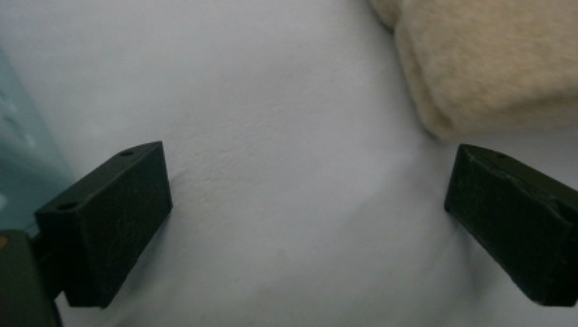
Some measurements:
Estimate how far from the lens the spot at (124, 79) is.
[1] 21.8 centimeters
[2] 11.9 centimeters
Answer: [2]
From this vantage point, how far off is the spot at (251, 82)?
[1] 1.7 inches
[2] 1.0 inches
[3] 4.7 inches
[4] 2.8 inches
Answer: [3]
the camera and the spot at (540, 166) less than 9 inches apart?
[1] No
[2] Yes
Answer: [2]
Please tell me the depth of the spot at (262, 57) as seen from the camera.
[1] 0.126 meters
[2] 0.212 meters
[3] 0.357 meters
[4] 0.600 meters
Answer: [1]
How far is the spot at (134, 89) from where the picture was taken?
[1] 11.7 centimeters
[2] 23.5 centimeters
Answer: [1]
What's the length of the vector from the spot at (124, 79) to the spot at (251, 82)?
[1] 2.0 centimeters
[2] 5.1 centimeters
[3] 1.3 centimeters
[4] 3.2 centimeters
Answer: [2]
